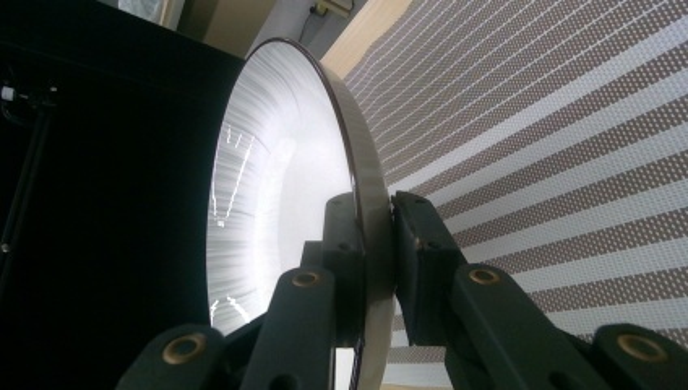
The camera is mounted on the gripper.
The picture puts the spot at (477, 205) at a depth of 0.23 m.
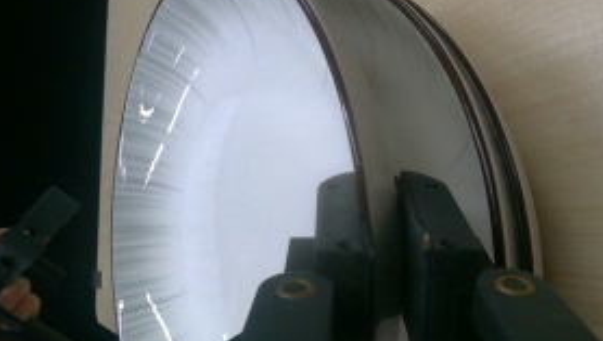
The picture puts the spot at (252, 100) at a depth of 0.19 m.
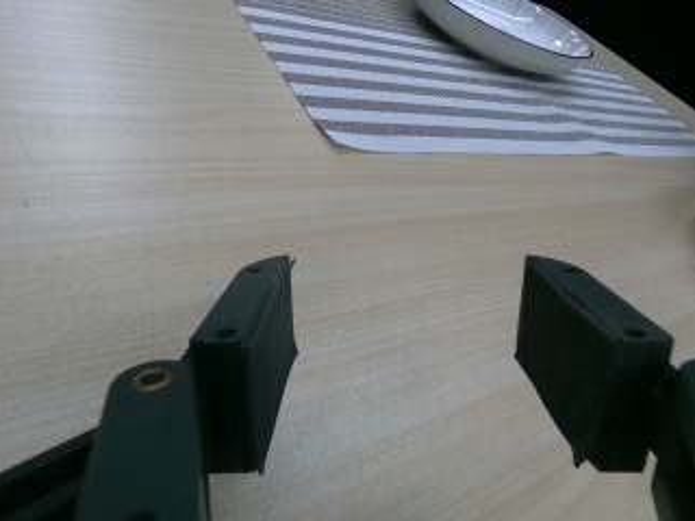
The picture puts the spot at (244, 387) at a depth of 0.07 m.
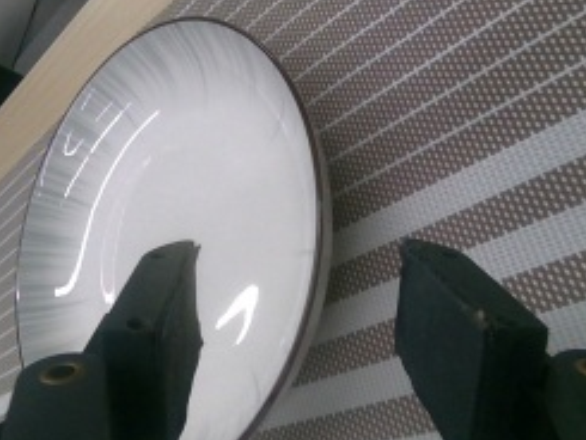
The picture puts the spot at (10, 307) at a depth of 0.32 m.
